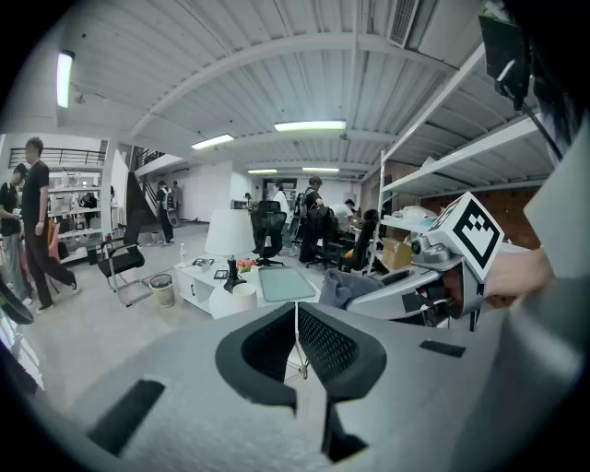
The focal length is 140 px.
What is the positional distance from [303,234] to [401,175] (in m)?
2.13

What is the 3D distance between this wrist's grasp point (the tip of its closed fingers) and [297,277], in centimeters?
67.3

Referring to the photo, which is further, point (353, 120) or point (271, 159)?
point (271, 159)

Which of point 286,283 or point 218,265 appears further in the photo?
point 218,265

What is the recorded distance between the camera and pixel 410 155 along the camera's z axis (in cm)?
116.2

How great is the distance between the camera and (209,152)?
3550 millimetres

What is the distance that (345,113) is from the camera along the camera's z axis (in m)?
1.89

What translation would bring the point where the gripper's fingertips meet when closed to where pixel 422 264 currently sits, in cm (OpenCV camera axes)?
(15.0, -1.6, 2.6)

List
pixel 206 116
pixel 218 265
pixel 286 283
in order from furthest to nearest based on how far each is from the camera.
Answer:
pixel 206 116
pixel 218 265
pixel 286 283

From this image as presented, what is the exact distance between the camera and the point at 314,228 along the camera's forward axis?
2265 mm

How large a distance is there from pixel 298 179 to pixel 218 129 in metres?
2.92

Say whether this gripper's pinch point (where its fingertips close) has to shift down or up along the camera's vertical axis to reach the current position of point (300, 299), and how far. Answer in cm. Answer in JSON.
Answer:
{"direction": "down", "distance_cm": 22.4}

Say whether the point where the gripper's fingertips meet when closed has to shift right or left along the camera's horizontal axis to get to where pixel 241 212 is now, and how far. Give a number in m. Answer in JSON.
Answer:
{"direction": "left", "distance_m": 0.214}

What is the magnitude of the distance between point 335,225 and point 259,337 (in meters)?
2.19

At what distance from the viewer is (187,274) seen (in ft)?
3.46

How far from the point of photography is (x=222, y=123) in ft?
7.49

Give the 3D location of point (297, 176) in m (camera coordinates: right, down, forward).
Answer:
(0.082, -2.029, 4.701)

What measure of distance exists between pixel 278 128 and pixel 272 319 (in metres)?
2.81

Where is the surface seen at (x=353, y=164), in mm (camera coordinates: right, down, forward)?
(1916, -2284, 4109)

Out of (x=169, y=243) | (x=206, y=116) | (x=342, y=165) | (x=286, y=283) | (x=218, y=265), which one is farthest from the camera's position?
(x=342, y=165)

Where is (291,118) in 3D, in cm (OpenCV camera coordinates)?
(-6.1, -223.0, 223.7)

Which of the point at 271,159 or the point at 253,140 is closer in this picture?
the point at 253,140

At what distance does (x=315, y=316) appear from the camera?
83 millimetres

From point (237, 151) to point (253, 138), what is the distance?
3.597 feet

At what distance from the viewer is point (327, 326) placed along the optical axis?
0.07m

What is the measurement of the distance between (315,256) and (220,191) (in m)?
4.08

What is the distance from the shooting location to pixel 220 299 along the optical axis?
501mm
